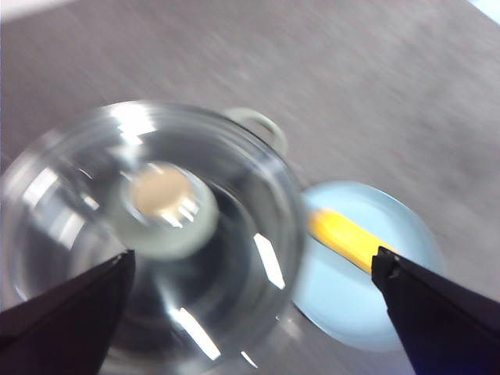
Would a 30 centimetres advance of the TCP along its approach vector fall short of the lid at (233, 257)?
No

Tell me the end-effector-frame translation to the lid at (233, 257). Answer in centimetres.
Left 2.3 centimetres / down 12.4 centimetres / forward 20.3 centimetres

